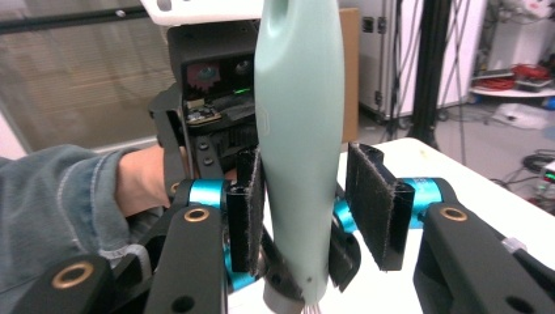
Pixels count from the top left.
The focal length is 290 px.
The real-world distance between point (418,77) and the handle near (299,131) is approximately 1413 mm.
Comparing how far the handle near (299,131) and point (67,102) are from the camera, the nearer is the handle near (299,131).
Seen from the camera, point (207,60) lies at a depth of 136 mm.
Point (525,139) sits 1819 mm from the camera.
Relative to the camera, point (291,62) sits at a depth of 71 mm.
Seen from the camera, point (135,119) lies at a depth of 2466 mm.
Ranking point (488,196) and point (418,77) by depth, the farther comes out as point (418,77).
